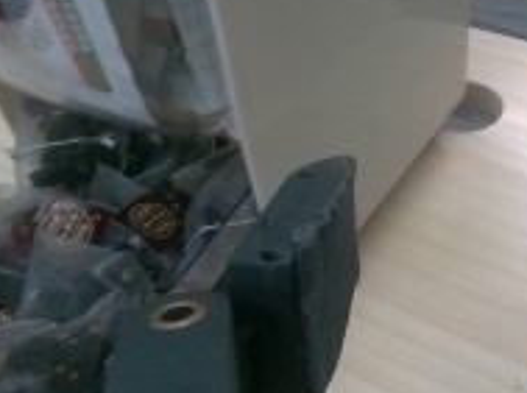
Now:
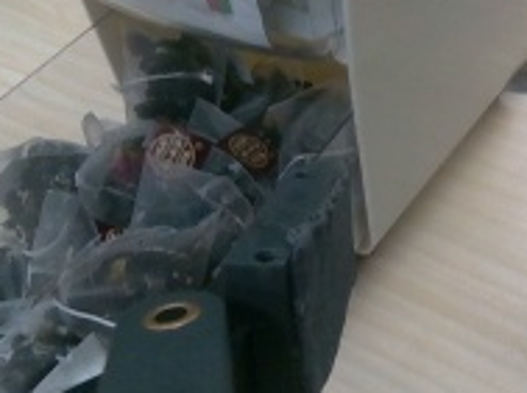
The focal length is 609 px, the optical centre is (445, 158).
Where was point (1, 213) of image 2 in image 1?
out of view
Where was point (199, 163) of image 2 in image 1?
[97, 236]
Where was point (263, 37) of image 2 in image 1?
[146, 115]
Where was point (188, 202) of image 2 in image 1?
[83, 281]
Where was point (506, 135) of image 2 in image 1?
[441, 178]
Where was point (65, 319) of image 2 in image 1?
out of view
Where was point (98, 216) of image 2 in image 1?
out of view
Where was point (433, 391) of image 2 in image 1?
out of view
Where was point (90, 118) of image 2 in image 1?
out of view
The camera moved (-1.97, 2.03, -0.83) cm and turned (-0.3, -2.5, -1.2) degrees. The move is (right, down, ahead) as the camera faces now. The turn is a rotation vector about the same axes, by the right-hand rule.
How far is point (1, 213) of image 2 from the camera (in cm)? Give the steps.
Same point in image 1: out of view, so can't triangulate
Depth ≈ 20.9 cm
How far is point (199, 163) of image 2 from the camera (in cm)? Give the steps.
Same point in image 1: (97, 236)
Lens distortion: small
Corrected for the turn = (97, 236) rotated by (0.3, 2.5, 1.2) degrees = (130, 224)
Shift in x = 130 - 199 = -69 px
Pixels from centre = 130 - 445 = -315 px
Depth = (focal length · move right - pixels from centre · move ahead) / shift = (609 · (-1.97) - (-315) · (-0.83)) / (-69) = (-1199.73 - 261.45) / (-69) = -1461.18 / (-69) = 21.2 cm
